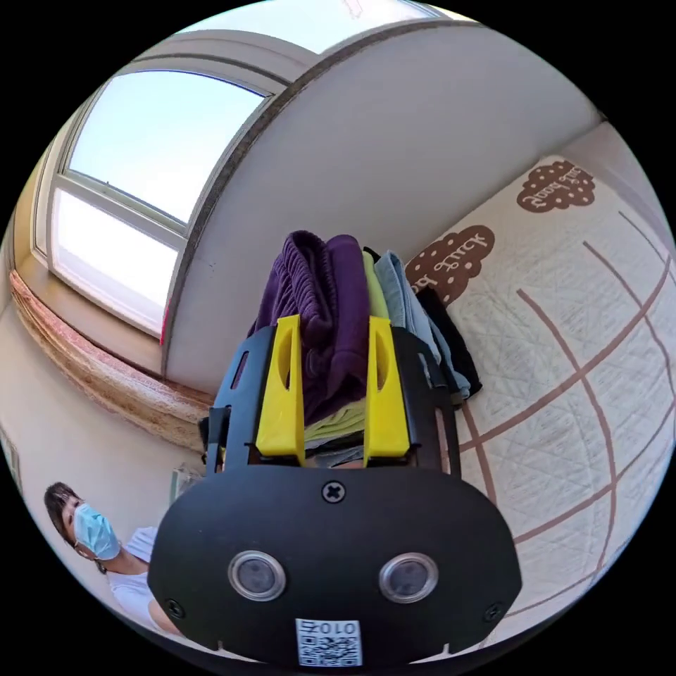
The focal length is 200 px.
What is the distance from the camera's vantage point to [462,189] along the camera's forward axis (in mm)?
391

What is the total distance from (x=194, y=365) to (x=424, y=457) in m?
1.029

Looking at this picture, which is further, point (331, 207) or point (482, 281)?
point (331, 207)

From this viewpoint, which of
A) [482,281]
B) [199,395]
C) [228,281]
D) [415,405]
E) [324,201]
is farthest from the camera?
[199,395]

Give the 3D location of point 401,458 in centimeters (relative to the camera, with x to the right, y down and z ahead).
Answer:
(2.2, 4.0, 6.1)

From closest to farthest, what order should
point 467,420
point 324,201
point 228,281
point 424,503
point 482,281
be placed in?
point 424,503 → point 467,420 → point 482,281 → point 324,201 → point 228,281

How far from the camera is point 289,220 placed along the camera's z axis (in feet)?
1.547

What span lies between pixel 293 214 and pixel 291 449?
1.873ft

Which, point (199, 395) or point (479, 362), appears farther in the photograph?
point (199, 395)

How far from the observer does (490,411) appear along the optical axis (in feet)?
0.727

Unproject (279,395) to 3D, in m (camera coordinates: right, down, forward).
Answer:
(-0.024, 0.020, 0.075)

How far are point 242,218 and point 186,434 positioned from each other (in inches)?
38.75

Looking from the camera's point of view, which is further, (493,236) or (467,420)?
(493,236)

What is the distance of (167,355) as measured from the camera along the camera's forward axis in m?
0.730

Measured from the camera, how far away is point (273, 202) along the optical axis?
1.465 feet

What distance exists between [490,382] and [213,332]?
2.851ft

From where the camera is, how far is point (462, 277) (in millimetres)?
343

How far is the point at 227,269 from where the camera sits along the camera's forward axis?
1.816 feet

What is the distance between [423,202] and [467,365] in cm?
46.0

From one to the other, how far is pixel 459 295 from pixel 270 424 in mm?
395

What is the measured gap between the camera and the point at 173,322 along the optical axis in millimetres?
634

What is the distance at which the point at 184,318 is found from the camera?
2.101 ft

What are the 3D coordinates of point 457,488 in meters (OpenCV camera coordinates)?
(0.035, 0.043, 0.043)
